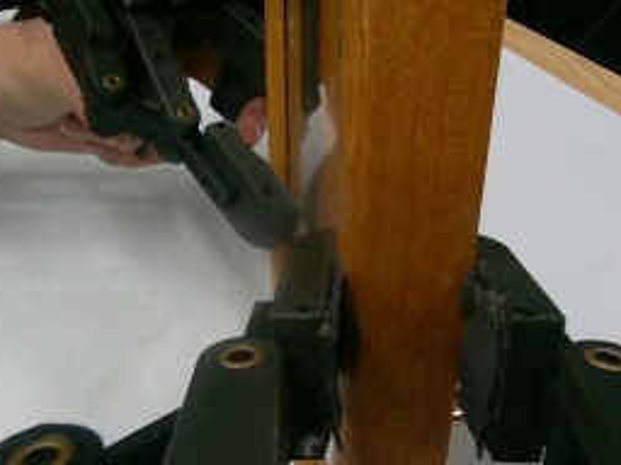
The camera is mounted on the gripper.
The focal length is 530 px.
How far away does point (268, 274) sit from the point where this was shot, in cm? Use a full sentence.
From the viewpoint of this photo, point (268, 274) is 27.7 cm away.
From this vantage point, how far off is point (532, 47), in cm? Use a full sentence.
Seen from the camera, point (532, 47) lies at a depth of 49.6 cm.
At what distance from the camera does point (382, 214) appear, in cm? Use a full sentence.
The estimated depth of point (382, 214) from the camera is 7.7 cm.
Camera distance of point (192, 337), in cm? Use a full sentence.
Point (192, 337) has a depth from the camera of 24.9 cm.
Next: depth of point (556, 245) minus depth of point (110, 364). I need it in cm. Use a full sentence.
Compared with point (110, 364), point (556, 245) is farther from the lens by 4.0 cm.
